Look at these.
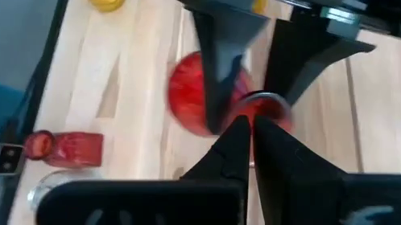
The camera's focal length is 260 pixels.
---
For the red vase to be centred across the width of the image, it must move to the right.
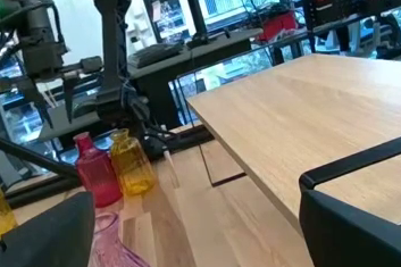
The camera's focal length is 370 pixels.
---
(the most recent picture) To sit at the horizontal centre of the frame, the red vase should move right.
